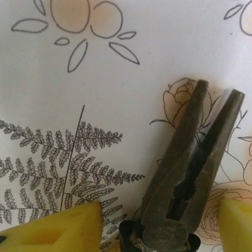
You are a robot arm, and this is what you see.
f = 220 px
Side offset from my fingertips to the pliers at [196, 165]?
right: 1.1 cm
